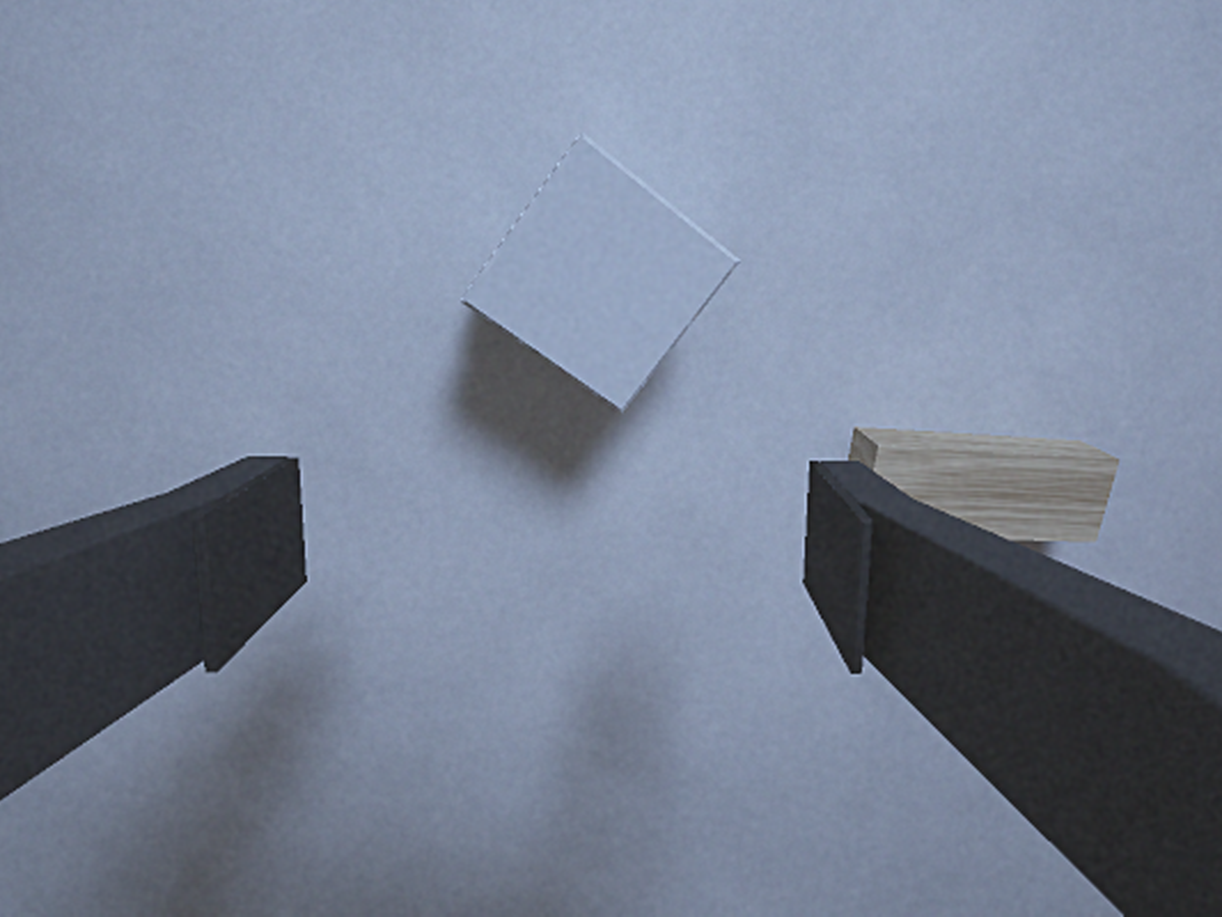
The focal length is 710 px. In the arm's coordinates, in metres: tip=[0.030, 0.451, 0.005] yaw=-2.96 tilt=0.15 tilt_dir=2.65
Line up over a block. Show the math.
Block: at (599, 276)
Where the gripper would land: (550, 382)
Gap right in the image ≈ 0.011 m
Gap up in the image ≈ 0.040 m
Image right, in the arm's axes = (cos(yaw), sin(yaw)) = (cos(-2.96), sin(-2.96)) = (-0.984, -0.181)
Image up, in the arm's axes = (-sin(yaw), cos(yaw)) = (0.181, -0.984)
Move = gap right × image right + gap up × image up = 0.011 × (-0.984, -0.181) + 0.040 × (0.181, -0.984) = (-0.004, -0.041) m
Goal = tip + move = (0.030, 0.451) + (-0.004, -0.041) = (0.026, 0.410) m
Length of the move = √((-0.004)² + (-0.041)²) = 0.041 m
Lined up before the move (within 0.02 m)? 0.041 ≥ 0.02, so no
